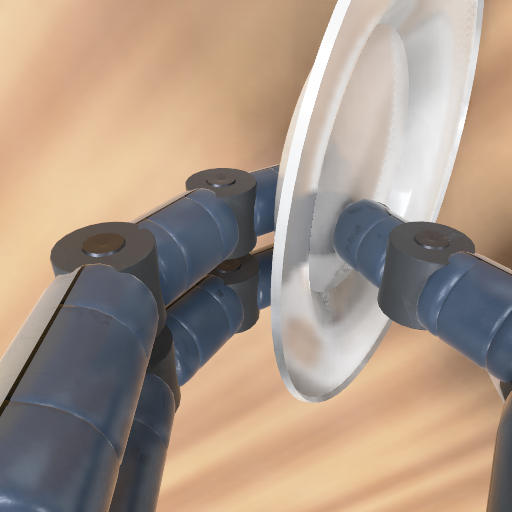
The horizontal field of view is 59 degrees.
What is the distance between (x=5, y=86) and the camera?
15.4 cm

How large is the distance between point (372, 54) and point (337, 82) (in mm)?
40

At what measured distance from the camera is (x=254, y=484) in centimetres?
28.0

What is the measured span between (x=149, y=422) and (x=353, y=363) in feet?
0.240

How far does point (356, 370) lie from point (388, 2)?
9.8cm

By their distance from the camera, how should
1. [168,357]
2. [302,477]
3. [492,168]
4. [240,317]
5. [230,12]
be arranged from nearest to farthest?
[168,357], [240,317], [230,12], [492,168], [302,477]

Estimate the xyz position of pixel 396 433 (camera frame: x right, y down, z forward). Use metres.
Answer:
(0.077, 0.097, 0.249)

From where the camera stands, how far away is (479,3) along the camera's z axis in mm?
128

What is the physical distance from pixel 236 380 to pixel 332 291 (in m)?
0.117

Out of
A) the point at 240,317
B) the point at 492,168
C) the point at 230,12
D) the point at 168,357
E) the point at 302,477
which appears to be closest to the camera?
the point at 168,357

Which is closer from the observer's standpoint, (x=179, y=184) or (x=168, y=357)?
(x=168, y=357)

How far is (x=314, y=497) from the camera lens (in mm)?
286

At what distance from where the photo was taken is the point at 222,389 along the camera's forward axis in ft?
0.767

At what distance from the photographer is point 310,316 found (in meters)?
0.096

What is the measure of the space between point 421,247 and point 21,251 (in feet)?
0.534

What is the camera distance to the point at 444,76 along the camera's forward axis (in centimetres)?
13.3

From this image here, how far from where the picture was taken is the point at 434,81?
0.133m

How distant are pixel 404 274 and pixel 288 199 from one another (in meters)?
0.044

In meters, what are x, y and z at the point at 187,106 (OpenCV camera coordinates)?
(-0.023, -0.051, 0.156)

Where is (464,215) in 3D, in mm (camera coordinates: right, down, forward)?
(80, -16, 175)

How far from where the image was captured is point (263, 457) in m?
0.264

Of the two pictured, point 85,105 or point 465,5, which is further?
point 85,105

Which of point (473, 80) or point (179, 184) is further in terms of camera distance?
point (179, 184)
